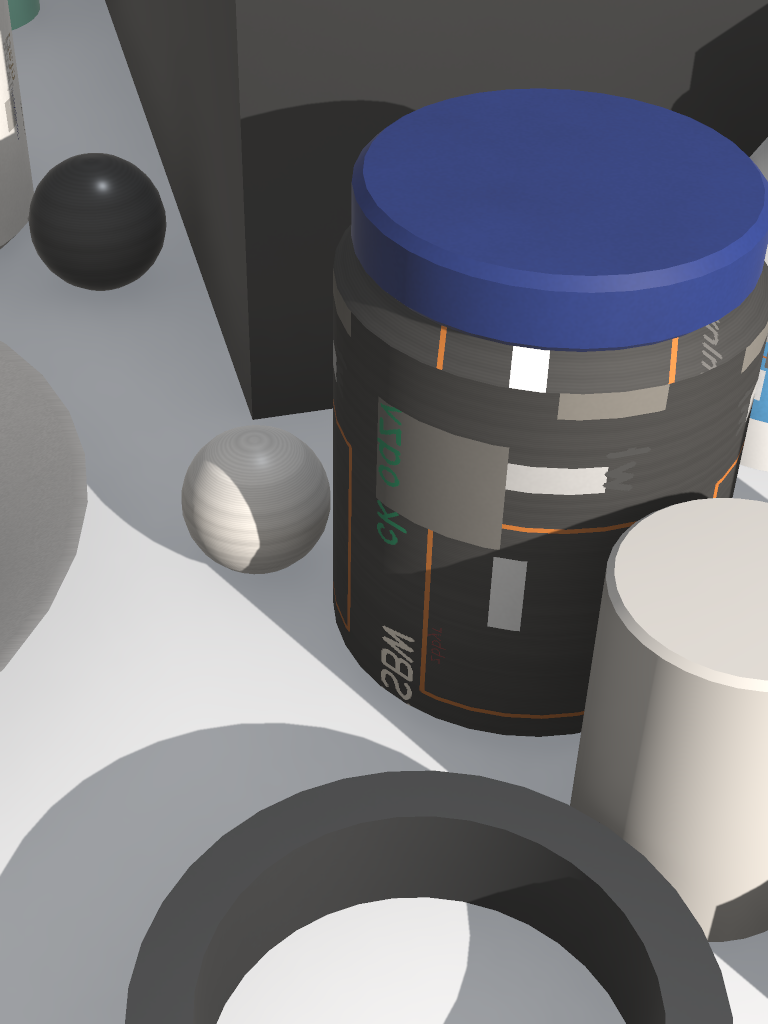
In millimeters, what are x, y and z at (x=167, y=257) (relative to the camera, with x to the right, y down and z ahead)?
(-67, -79, 473)

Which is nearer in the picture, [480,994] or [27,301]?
[480,994]

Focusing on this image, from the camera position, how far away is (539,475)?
27.1cm

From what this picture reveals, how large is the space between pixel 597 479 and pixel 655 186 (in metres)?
0.05

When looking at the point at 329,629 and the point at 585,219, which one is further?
the point at 329,629

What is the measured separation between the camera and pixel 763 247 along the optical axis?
270 millimetres

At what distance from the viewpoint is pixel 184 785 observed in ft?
1.02

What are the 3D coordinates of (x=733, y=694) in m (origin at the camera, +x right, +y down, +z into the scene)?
(0.055, 0.029, 0.242)

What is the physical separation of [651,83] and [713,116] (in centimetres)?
2.1

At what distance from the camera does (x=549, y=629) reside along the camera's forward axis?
0.29m

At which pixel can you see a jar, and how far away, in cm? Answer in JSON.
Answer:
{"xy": [530, 382], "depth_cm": 26.0}

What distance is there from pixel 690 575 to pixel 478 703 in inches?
2.64

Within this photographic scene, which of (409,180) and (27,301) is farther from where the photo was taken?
(27,301)

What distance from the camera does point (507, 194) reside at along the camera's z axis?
27.2cm

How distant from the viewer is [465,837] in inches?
10.93

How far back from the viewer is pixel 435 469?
27.8cm

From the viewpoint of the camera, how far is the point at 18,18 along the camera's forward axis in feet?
1.99

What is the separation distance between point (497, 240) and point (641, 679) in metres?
0.08
